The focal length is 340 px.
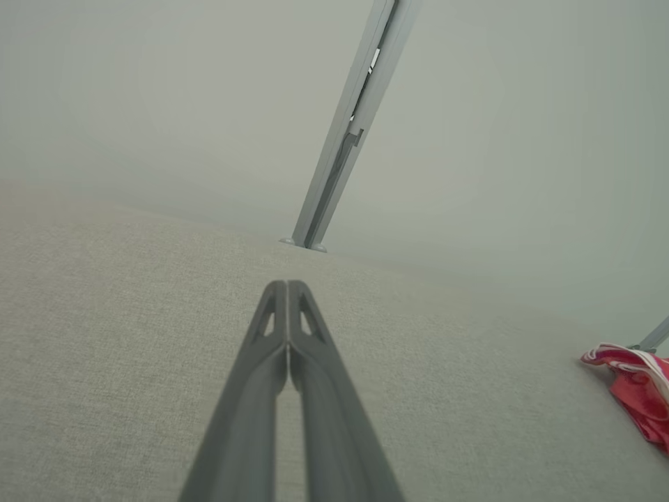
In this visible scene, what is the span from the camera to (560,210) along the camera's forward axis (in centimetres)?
82.4

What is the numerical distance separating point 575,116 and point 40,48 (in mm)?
997

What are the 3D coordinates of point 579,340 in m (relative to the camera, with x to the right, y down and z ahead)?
(0.372, 0.137, 0.550)

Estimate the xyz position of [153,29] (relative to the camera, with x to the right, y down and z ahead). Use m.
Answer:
(-0.300, -0.371, 0.543)

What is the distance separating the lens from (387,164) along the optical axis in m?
0.727

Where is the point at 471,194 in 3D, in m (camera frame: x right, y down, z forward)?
(0.293, -0.121, 0.780)

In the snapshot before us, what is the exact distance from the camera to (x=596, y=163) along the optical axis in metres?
0.780

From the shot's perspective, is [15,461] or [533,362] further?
[533,362]

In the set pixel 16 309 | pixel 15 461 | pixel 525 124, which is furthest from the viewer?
pixel 525 124

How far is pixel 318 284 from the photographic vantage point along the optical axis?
0.388 metres

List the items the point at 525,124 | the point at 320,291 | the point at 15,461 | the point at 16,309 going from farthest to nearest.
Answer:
1. the point at 525,124
2. the point at 320,291
3. the point at 16,309
4. the point at 15,461

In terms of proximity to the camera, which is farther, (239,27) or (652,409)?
(239,27)

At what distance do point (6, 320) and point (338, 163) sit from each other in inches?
24.04

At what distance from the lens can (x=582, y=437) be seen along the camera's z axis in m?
0.334

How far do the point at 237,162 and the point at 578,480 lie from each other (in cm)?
65.9

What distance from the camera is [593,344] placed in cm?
55.6

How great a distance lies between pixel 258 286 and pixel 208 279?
0.164 feet

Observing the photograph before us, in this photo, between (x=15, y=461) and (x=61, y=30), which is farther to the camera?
(x=61, y=30)

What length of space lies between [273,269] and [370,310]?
0.117 meters

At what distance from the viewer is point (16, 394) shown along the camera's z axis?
0.165 m

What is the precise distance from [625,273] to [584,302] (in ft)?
0.385

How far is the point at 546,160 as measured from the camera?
2.502ft

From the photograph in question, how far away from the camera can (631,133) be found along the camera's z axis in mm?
756
